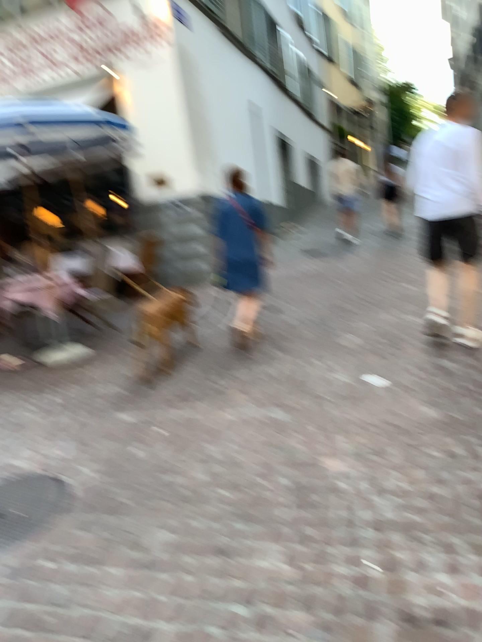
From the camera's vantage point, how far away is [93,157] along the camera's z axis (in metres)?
4.23

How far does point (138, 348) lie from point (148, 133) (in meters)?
1.80

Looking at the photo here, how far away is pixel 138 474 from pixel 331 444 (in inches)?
40.2

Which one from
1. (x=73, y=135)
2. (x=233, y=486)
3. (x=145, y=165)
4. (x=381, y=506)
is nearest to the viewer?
(x=381, y=506)

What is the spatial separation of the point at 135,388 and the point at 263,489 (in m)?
1.65

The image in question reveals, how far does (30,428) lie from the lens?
11.0 ft

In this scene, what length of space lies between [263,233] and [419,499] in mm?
2944

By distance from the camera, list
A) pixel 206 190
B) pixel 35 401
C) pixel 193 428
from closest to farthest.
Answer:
pixel 193 428 → pixel 35 401 → pixel 206 190

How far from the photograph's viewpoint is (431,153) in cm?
382

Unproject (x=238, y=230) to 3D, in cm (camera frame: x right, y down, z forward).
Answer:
(-1, -70, 453)

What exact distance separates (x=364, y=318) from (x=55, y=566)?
3111mm

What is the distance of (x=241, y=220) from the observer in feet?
15.0

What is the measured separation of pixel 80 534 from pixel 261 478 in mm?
849

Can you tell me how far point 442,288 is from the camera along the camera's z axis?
405 centimetres

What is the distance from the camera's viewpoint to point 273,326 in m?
4.63

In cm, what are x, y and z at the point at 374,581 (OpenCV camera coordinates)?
(46, 92, 183)

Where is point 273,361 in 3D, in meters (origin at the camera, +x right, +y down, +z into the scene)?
(0.26, 0.36, 4.07)

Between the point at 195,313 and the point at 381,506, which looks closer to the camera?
the point at 381,506

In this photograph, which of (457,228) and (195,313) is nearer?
(457,228)

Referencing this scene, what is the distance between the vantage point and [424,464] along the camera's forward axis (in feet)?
8.34

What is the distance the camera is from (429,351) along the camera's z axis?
3916 mm

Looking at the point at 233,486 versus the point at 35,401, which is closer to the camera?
the point at 233,486

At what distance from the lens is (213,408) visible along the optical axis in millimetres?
3475
